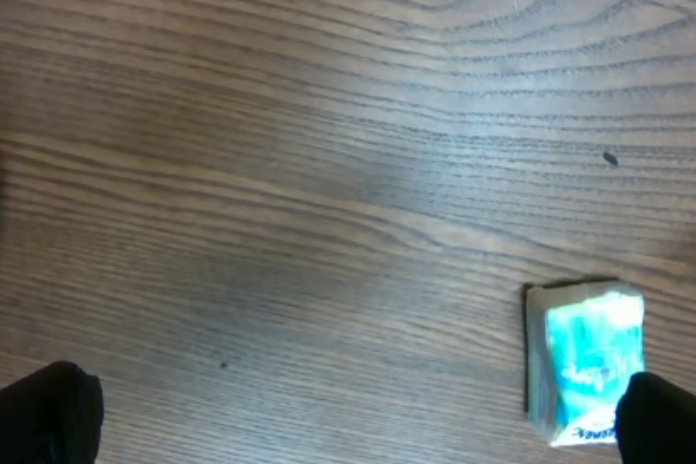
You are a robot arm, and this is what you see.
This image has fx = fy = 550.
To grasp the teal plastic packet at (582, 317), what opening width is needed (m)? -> 0.051 m.
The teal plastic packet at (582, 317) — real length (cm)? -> 7.5 cm.
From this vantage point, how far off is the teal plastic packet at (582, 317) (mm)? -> 249 mm.
